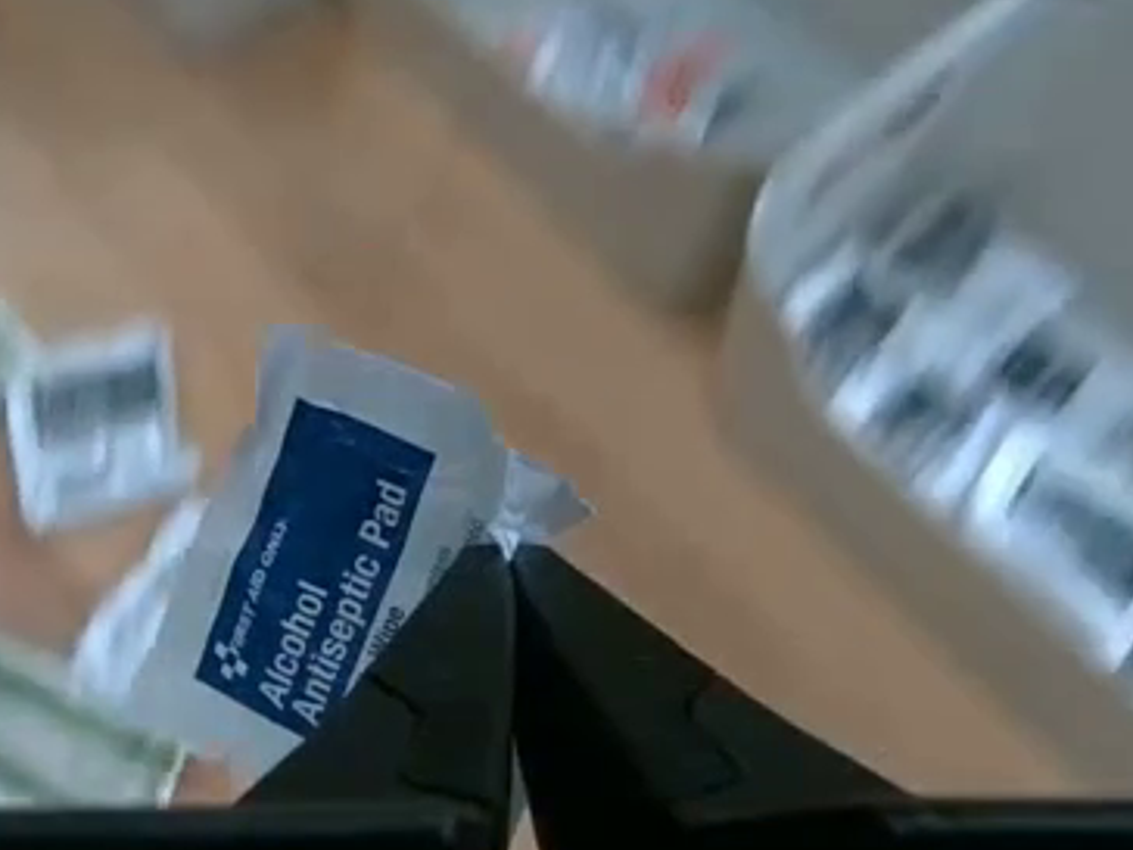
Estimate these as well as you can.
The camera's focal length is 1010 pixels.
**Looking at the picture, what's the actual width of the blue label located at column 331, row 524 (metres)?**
Approximately 0.018 m.

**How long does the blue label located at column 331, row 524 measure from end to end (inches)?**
Roughly 1.4 in.

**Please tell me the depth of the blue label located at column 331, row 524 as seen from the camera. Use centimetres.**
Looks like 11.8 cm.

